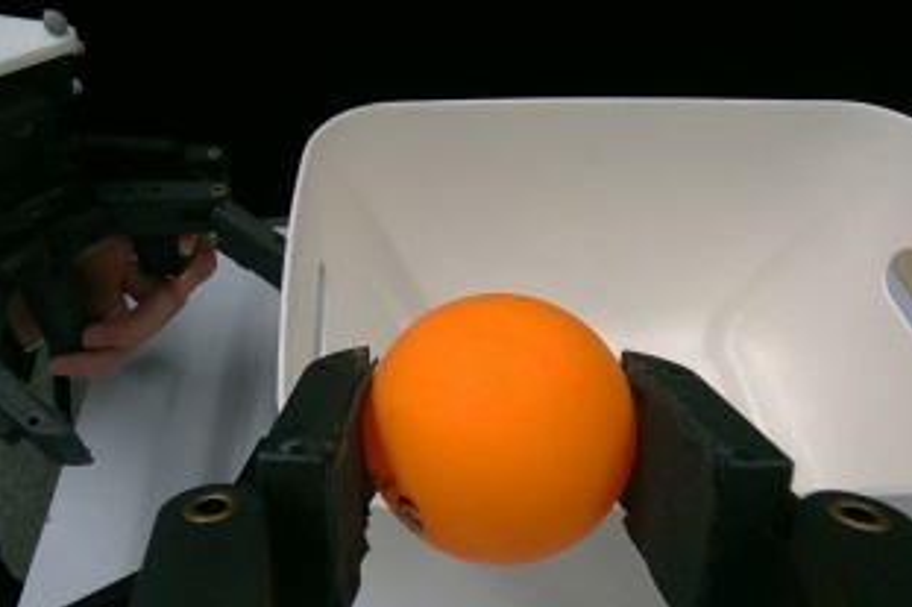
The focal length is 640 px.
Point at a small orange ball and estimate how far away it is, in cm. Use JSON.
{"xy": [497, 411], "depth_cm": 7.9}
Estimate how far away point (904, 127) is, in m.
0.274
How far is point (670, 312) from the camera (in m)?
0.369
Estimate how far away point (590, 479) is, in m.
0.081
